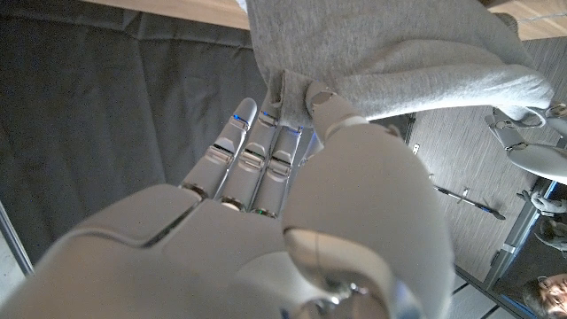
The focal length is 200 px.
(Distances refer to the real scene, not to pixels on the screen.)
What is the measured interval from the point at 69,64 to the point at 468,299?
281.1 centimetres

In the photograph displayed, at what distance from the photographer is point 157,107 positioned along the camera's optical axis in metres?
0.601

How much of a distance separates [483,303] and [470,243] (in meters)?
0.448

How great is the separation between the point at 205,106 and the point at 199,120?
0.151ft

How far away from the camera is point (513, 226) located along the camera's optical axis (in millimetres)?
1475

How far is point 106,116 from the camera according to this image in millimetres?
565

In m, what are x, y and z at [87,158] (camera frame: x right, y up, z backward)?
(-0.570, 0.017, -0.581)

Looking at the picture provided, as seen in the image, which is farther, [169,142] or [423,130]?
[423,130]

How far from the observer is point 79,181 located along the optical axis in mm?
591

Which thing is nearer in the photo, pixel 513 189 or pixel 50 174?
pixel 50 174

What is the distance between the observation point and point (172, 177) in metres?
0.680

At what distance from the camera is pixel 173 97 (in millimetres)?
606

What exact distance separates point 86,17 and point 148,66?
14.9cm

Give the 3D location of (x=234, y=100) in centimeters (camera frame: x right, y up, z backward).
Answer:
(-15.6, 20.2, -67.1)

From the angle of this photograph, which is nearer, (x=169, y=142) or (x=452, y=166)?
(x=169, y=142)

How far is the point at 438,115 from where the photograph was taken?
1.784 meters

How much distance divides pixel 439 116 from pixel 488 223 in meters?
0.897

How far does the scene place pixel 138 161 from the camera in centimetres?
62.9

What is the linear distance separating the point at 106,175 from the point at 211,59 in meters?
0.464

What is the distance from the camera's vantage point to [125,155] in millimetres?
612

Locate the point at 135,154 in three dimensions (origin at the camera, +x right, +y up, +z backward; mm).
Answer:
(-455, 28, -620)
